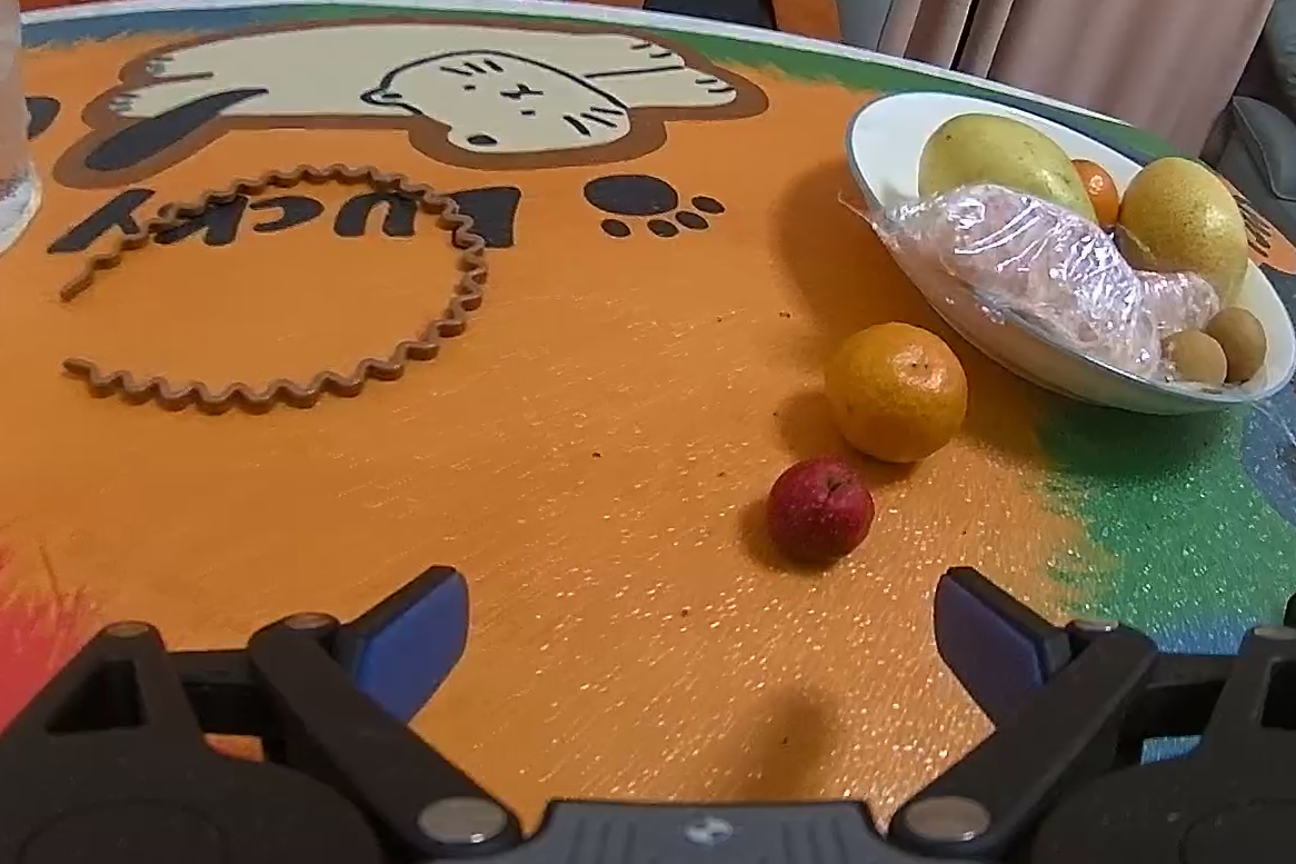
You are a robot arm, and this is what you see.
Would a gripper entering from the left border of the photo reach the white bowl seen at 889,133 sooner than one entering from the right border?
no

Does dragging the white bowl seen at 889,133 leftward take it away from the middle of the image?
no

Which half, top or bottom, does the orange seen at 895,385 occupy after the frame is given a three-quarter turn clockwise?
top

